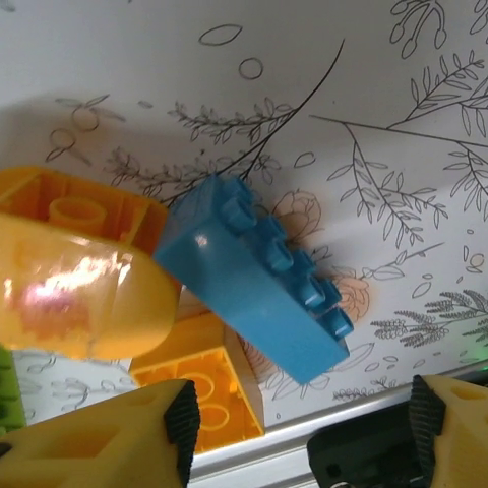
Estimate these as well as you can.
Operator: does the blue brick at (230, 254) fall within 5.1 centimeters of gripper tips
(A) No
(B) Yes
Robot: (B) Yes
